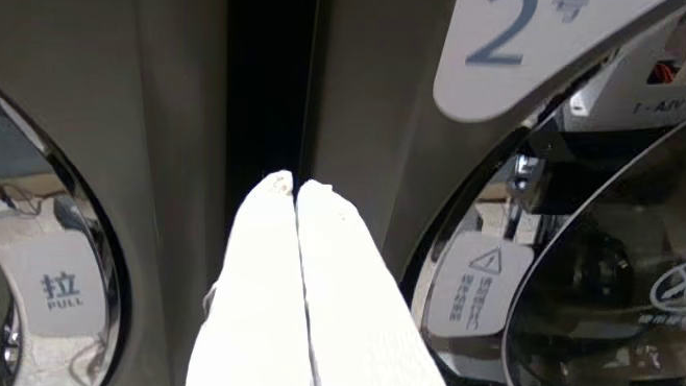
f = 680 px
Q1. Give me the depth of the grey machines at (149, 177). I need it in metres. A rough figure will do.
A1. 0.36 m

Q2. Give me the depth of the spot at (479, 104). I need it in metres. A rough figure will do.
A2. 0.34 m

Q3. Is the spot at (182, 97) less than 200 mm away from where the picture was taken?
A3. nope

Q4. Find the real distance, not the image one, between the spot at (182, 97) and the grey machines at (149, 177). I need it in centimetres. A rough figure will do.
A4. 5 cm

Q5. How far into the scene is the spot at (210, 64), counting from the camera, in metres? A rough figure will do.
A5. 0.33 m

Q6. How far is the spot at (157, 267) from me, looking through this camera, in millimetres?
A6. 417 mm

